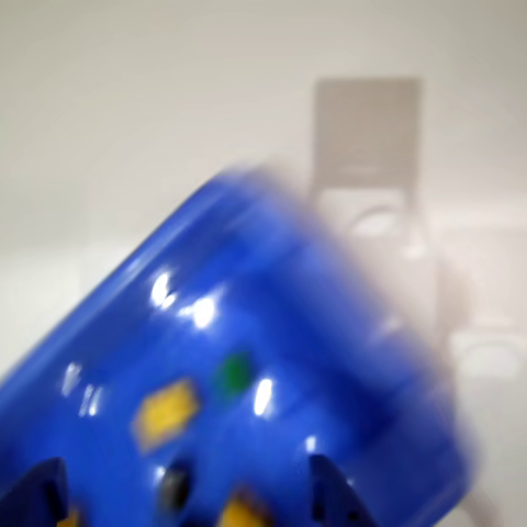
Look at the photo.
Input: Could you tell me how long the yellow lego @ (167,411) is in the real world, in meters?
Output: 0.037m.
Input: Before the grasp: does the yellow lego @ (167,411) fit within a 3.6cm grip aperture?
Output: Yes.
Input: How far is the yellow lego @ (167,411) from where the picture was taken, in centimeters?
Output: 19.5cm.
